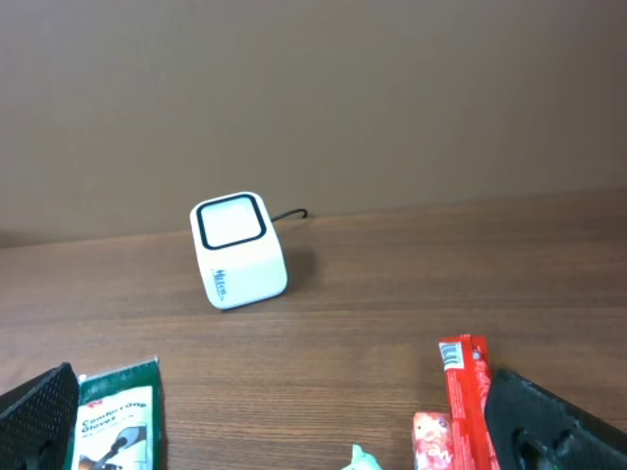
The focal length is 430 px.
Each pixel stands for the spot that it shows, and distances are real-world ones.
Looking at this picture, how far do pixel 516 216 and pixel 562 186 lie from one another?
0.319ft

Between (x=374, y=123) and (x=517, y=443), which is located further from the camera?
(x=374, y=123)

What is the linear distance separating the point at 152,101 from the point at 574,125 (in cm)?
56.3

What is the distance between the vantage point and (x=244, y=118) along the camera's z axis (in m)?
0.589

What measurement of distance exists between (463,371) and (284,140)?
0.408 meters

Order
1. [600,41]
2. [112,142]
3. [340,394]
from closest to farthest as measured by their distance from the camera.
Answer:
[340,394] → [600,41] → [112,142]

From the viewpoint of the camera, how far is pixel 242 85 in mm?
569

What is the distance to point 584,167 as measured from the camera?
580 mm

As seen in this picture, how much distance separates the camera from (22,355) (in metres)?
0.430

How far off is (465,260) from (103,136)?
21.16 inches

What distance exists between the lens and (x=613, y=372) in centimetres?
31.9

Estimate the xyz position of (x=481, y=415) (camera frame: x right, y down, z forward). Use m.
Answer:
(0.101, 0.109, 0.262)

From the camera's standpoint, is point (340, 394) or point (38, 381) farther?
point (340, 394)

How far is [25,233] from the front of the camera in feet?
2.368

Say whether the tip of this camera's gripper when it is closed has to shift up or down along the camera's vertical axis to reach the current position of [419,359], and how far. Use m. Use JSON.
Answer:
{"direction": "down", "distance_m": 0.068}

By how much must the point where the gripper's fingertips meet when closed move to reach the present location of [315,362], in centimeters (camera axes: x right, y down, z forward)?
(0.8, 7.6, 27.4)

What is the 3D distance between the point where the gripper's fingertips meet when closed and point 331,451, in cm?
22.5

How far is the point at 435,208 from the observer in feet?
2.000

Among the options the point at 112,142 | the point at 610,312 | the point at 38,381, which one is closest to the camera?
the point at 38,381

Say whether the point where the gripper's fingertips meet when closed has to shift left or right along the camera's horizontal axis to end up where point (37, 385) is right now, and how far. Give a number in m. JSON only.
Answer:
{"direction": "left", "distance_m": 0.045}

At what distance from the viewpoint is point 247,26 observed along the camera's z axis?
53.2 cm

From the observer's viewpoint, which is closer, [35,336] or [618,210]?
[35,336]

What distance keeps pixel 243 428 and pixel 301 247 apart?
0.286m

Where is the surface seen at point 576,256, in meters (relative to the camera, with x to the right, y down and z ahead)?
(0.271, 0.022, 0.457)

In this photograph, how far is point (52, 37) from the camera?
55.7 cm

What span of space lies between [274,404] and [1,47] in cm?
62.6

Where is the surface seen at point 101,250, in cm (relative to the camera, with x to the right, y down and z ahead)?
(-34.7, 2.4, 66.5)
